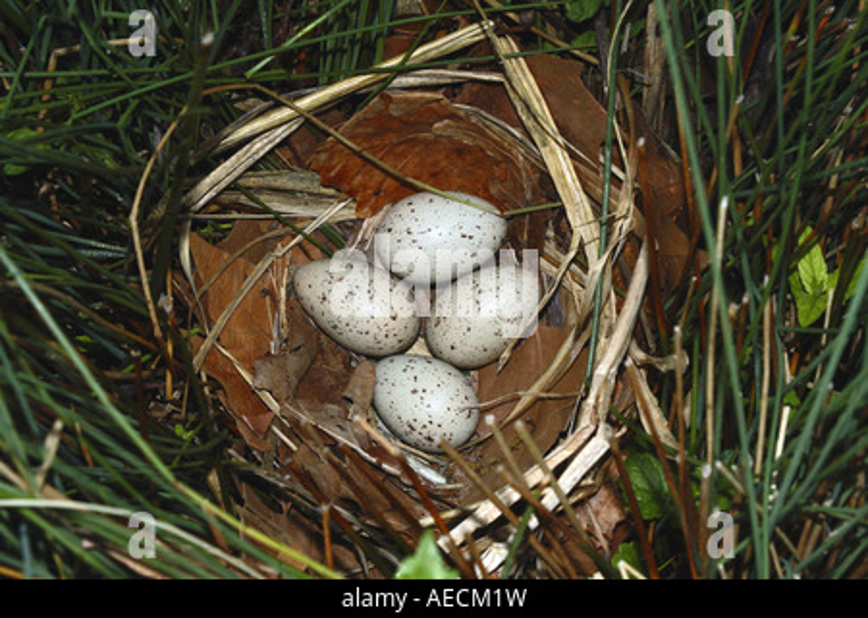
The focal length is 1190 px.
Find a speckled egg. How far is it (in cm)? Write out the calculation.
Position in the image: (438, 236)
Endpoints: (375, 248), (506, 226)
Apparent size = sqrt((506 - 375)^2 + (248 - 226)^2) = 133 px
True size: about 4.5 cm
Distance = focal length * true size / apparent size = 1190 * 4.5 / 133 = 40.3 cm
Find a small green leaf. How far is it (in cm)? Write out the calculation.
Position in the image: (813, 269)
Endpoints: (805, 228), (816, 294)
Apparent size = sqrt((816 - 805)^2 + (294 - 228)^2) = 67 px
True size: about 2.0 cm
Distance = focal length * true size / apparent size = 1190 * 2.0 / 67 = 35.5 cm
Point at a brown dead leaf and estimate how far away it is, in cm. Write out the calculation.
Position in the image: (423, 155)
Endpoints: (323, 145), (533, 167)
Apparent size = sqrt((533 - 323)^2 + (167 - 145)^2) = 211 px
True size: about 7.4 cm
Distance = focal length * true size / apparent size = 1190 * 7.4 / 211 = 41.7 cm
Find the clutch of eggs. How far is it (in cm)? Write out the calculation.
Position in the image: (452, 317)
Endpoints: (415, 447), (433, 194)
Apparent size = sqrt((433 - 415)^2 + (447 - 194)^2) = 254 px
True size: about 8.6 cm
Distance = focal length * true size / apparent size = 1190 * 8.6 / 254 = 40.3 cm
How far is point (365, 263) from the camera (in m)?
0.415
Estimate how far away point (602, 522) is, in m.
0.367
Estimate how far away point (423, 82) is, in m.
0.407
